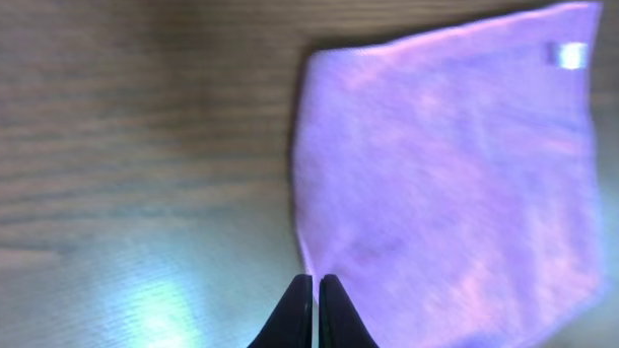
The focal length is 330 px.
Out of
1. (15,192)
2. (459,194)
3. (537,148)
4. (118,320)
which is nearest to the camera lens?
(15,192)

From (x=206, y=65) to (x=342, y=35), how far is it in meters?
0.10

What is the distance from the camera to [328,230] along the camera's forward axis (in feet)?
0.78

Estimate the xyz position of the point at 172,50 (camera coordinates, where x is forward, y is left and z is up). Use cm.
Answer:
(19.7, 8.2, 7.4)

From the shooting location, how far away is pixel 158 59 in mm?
195

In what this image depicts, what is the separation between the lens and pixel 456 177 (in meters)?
0.27

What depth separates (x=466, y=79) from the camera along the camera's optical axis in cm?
27.1

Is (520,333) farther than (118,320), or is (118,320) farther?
(520,333)

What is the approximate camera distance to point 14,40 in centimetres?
17.2

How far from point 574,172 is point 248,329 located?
34.3 centimetres

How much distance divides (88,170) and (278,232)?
0.12 meters

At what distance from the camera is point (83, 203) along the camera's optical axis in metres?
0.19

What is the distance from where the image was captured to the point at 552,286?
1.067ft

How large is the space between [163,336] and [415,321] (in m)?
0.19

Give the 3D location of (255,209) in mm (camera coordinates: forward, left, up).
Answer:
(220, 36, -24)

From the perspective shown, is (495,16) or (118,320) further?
(495,16)

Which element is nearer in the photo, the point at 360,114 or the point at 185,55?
the point at 185,55

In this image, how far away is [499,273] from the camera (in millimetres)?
298

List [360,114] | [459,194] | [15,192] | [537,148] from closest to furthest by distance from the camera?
[15,192]
[360,114]
[459,194]
[537,148]

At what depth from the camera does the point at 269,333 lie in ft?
0.20

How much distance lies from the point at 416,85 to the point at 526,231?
0.18m

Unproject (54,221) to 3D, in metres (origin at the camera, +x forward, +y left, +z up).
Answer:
(0.183, 0.142, -0.026)

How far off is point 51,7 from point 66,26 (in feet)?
0.04
